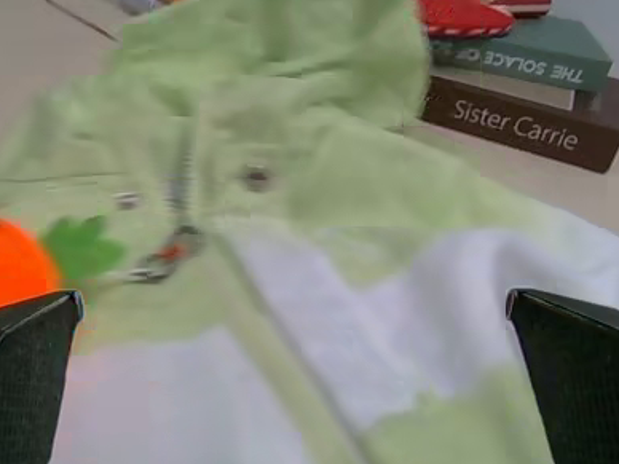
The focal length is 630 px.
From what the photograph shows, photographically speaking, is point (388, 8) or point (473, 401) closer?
point (473, 401)

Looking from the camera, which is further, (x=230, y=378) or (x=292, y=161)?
(x=292, y=161)

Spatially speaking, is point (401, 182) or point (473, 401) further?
point (401, 182)

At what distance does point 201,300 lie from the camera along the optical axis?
0.261 m

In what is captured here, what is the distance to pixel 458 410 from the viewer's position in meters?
0.222

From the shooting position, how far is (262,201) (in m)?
0.337

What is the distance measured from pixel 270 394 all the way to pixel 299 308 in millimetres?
45

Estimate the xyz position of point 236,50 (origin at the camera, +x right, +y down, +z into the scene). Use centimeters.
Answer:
(-5.3, -13.1, 45.4)

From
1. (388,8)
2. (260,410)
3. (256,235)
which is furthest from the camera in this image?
(388,8)

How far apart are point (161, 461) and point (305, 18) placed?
343 mm

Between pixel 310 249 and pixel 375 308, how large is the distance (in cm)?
4.7

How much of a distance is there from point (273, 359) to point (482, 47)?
15.32 inches

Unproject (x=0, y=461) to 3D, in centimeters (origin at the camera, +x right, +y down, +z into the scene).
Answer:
(-3.5, 2.6, 6.8)

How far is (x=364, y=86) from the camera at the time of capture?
1.487 ft

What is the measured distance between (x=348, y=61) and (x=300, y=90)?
51 mm

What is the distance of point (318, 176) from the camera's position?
351 millimetres

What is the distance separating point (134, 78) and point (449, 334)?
27.2cm

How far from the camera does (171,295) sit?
262 mm

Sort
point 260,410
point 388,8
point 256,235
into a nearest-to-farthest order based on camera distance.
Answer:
point 260,410
point 256,235
point 388,8

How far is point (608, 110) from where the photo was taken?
501 mm

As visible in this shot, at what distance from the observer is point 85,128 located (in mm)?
356

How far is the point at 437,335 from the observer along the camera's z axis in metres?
0.253

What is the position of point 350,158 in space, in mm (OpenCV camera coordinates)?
(22, -41, 360)
